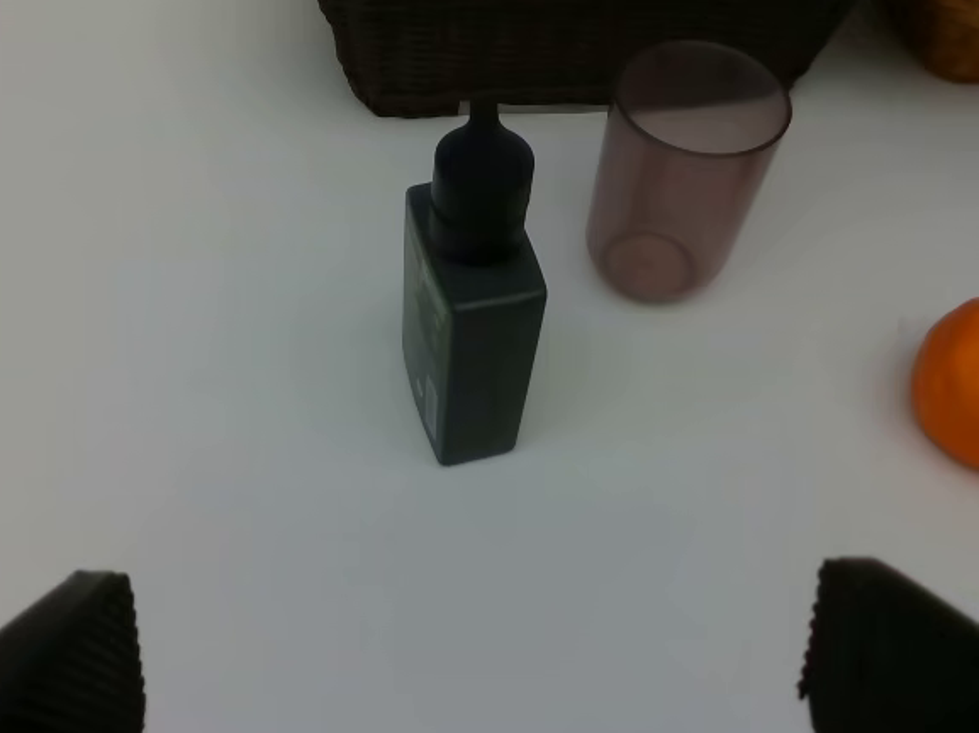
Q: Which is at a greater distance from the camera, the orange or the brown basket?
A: brown basket
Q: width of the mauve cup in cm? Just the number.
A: 6.4
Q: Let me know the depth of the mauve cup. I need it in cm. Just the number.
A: 41.4
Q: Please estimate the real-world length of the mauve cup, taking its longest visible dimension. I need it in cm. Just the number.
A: 11.1
